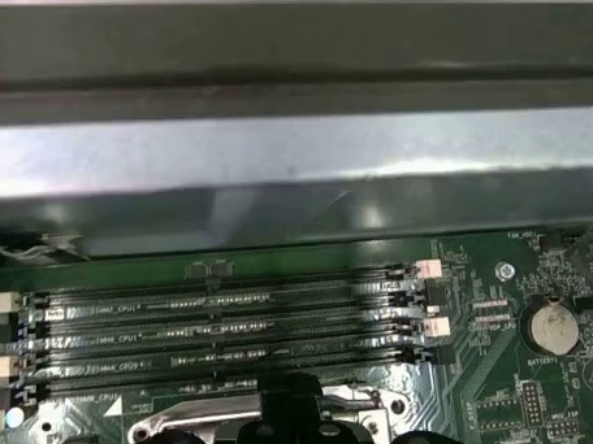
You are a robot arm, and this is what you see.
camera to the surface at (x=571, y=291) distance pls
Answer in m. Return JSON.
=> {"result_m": 0.224}
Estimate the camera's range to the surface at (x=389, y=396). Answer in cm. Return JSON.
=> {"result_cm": 20.1}
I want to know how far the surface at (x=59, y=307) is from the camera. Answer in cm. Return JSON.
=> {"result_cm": 18.1}
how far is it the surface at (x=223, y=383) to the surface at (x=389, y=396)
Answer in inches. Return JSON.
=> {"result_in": 2.5}
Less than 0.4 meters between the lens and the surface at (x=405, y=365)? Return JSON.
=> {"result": true}
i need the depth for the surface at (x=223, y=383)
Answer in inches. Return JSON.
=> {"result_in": 7.4}
